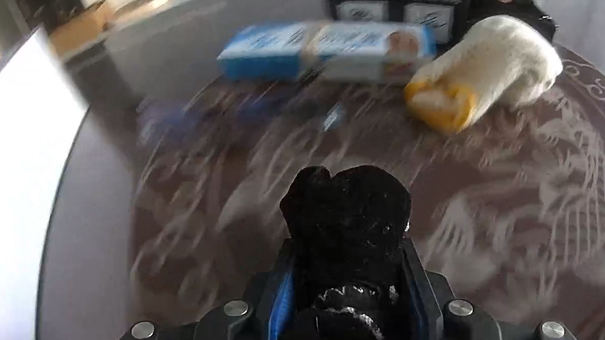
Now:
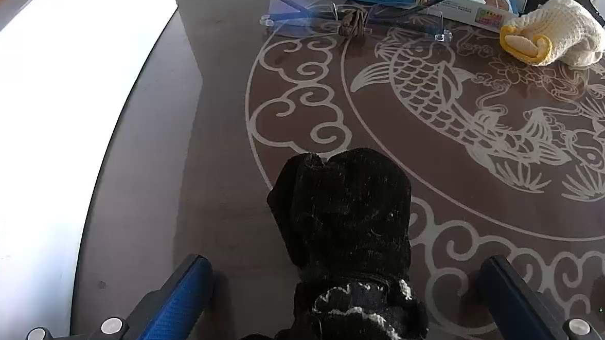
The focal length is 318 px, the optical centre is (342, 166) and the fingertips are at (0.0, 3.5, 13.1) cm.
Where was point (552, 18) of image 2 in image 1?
[475, 56]
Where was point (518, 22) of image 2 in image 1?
[428, 72]
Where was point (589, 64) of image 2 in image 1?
[538, 95]
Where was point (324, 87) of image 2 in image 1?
[196, 220]
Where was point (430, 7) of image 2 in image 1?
[323, 72]
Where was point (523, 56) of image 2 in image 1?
[438, 121]
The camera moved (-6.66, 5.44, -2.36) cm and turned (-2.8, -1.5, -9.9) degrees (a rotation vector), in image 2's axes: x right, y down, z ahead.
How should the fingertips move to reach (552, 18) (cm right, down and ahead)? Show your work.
In image 1: (475, 56)
Lens distortion: too large to triangulate
Depth ≈ 18.2 cm
Right of the camera ≈ 15.9 cm
Down from the camera ≈ -11.2 cm
Offset = (right, down, depth) − fingertips = (15.9, -11.2, 18.2) − (0.0, 3.5, 13.1) = (15.9, -14.7, 5.1) cm
Is that point where the fingertips would close? no
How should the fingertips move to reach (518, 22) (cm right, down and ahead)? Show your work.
In image 1: (428, 72)
Lens distortion: too large to triangulate
Depth ≈ 19.2 cm
Right of the camera ≈ 13.1 cm
Down from the camera ≈ -10.8 cm
Offset = (right, down, depth) − fingertips = (13.1, -10.8, 19.2) − (0.0, 3.5, 13.1) = (13.1, -14.3, 6.1) cm
Is that point where the fingertips would close? no
